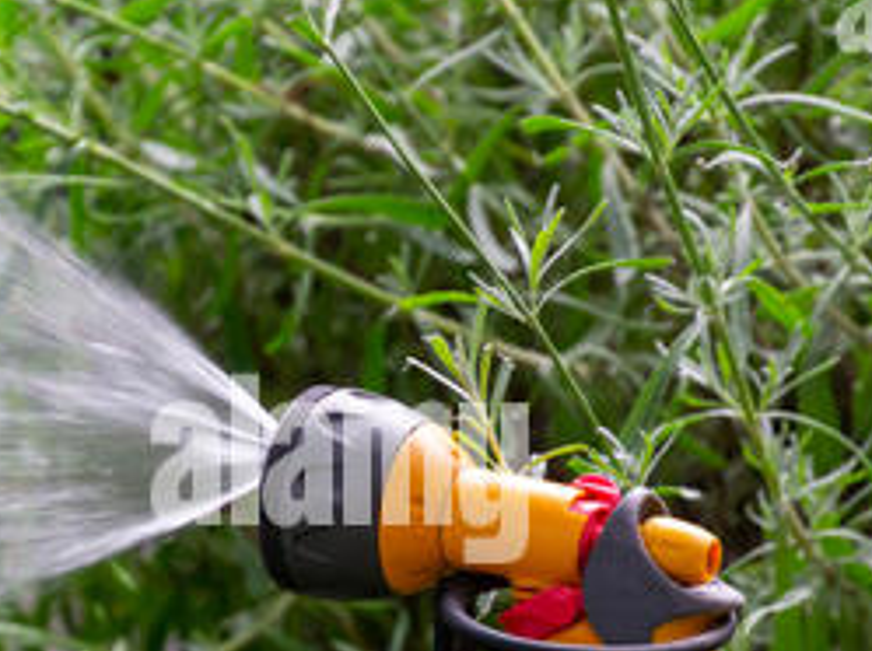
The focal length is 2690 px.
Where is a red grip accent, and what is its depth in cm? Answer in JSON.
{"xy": [565, 596], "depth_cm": 68.2}
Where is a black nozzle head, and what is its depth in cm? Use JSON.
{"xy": [330, 491], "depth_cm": 68.6}
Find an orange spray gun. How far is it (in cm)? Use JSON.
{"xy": [590, 642], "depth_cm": 68.3}
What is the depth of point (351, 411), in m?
0.687
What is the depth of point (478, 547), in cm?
68.7
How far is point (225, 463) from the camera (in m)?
0.779
